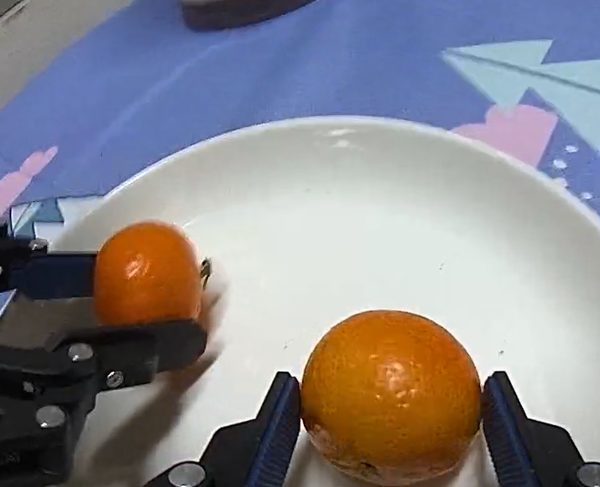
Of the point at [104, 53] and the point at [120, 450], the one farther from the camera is the point at [104, 53].
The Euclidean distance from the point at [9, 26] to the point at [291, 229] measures 127 centimetres.
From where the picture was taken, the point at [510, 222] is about 15 centimetres away.
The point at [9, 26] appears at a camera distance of 101 centimetres.
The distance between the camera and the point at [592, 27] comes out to 25 centimetres.
